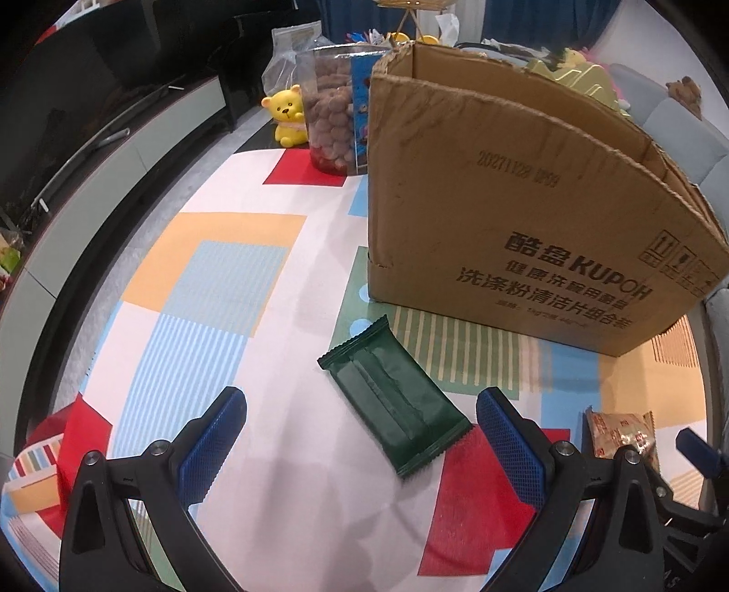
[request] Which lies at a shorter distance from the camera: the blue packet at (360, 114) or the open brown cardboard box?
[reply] open brown cardboard box
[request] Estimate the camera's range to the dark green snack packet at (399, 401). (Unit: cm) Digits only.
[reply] 15.9
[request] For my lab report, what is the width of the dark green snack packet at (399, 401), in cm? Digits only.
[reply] 4.8
